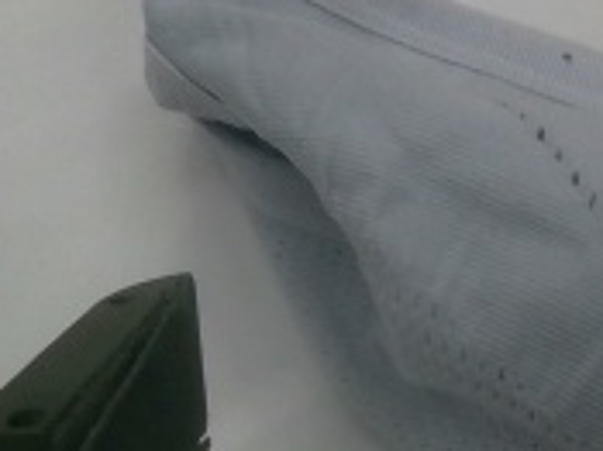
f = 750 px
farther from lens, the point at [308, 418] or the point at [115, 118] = point at [115, 118]
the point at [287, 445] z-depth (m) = 0.165
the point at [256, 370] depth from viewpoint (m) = 0.171
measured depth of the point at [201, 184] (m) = 0.190
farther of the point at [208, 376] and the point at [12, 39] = point at [12, 39]
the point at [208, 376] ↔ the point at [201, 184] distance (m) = 0.048
